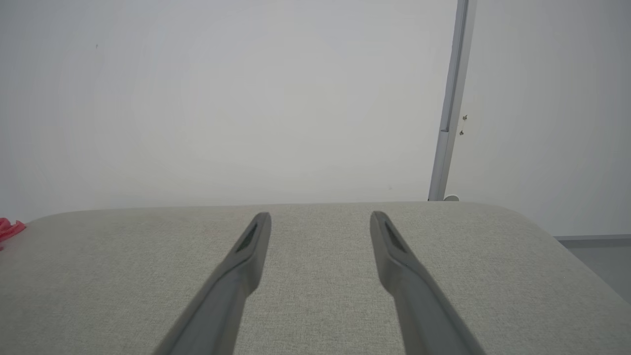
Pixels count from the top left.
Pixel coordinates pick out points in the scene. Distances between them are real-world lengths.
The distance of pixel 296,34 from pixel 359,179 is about 14.4in.
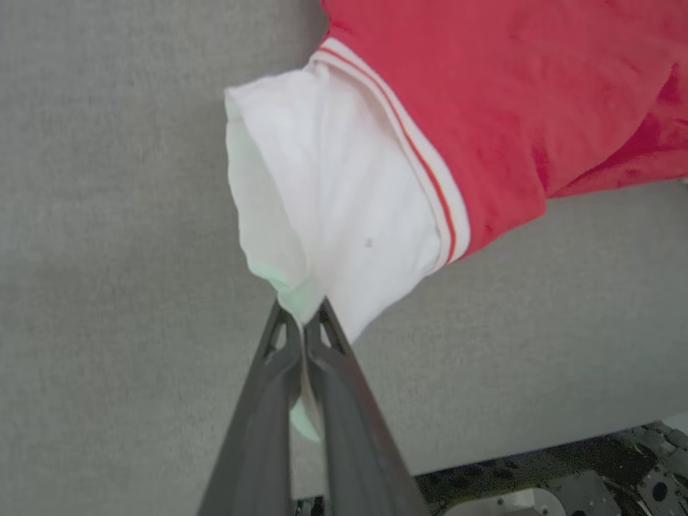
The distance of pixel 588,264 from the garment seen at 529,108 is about 4.3in.
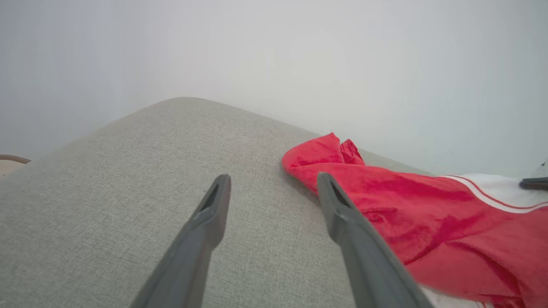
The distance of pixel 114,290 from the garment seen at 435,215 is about 12.8in.
